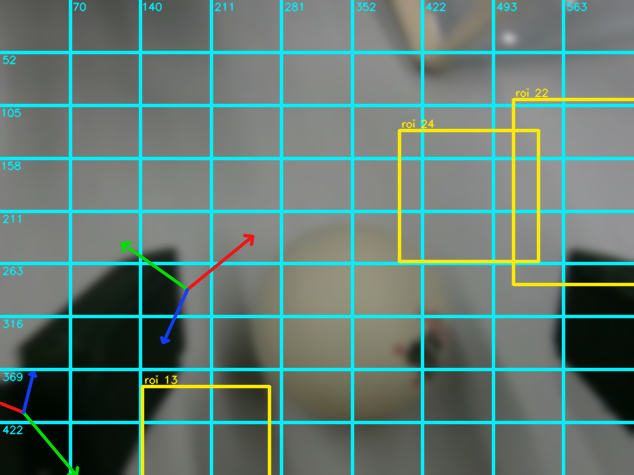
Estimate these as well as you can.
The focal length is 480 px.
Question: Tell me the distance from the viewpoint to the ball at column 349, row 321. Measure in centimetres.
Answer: around 8.2 cm

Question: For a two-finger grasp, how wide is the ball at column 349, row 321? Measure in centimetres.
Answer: around 3.8 cm

